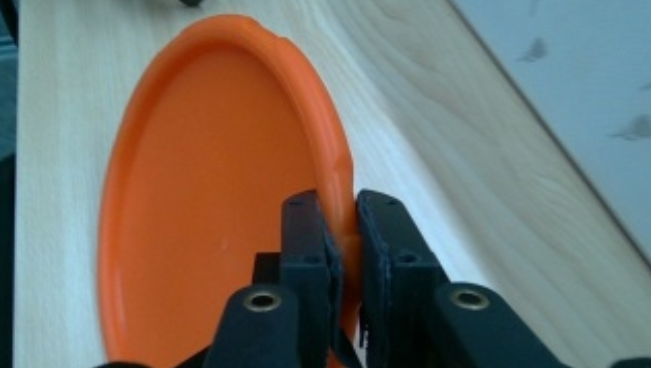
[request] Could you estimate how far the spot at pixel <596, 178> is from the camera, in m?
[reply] 0.248 m
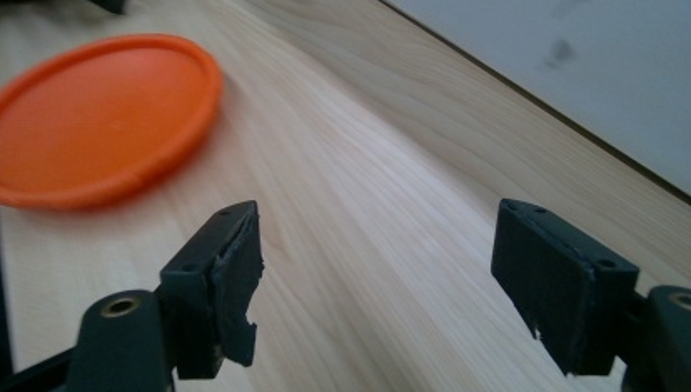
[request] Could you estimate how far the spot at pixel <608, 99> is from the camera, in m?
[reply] 0.180 m
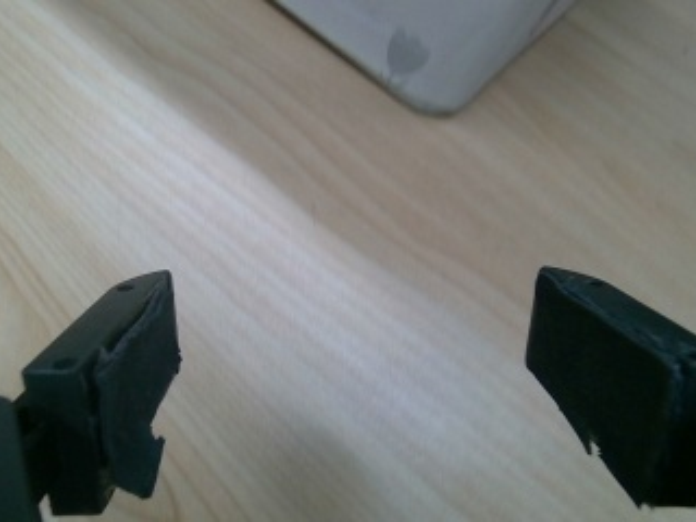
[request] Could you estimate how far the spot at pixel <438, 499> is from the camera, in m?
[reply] 0.144 m
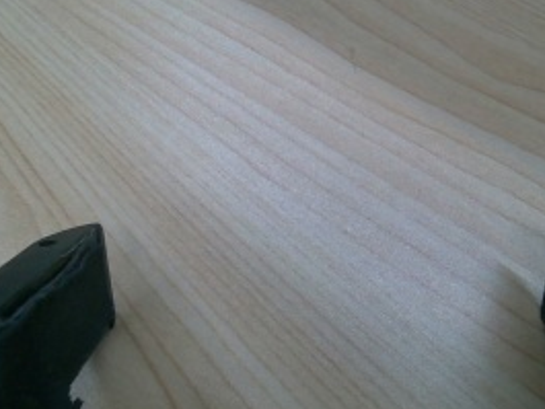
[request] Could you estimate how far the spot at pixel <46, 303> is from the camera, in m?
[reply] 0.064 m
